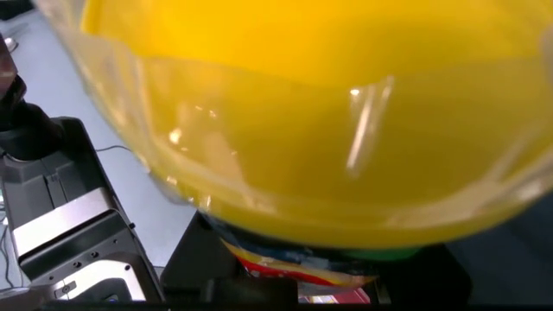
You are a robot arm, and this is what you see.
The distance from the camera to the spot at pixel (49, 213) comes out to 0.45 m.
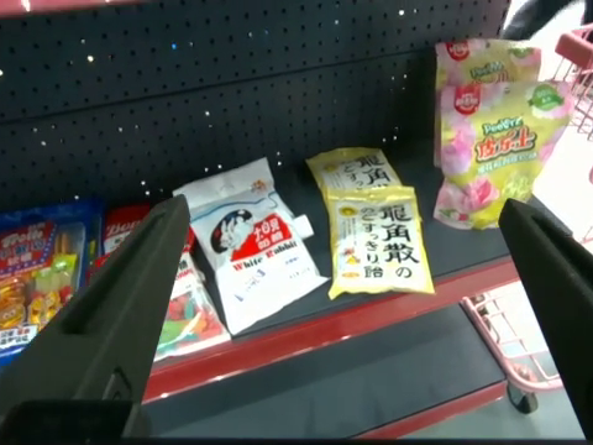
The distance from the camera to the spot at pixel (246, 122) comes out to 0.61 m.
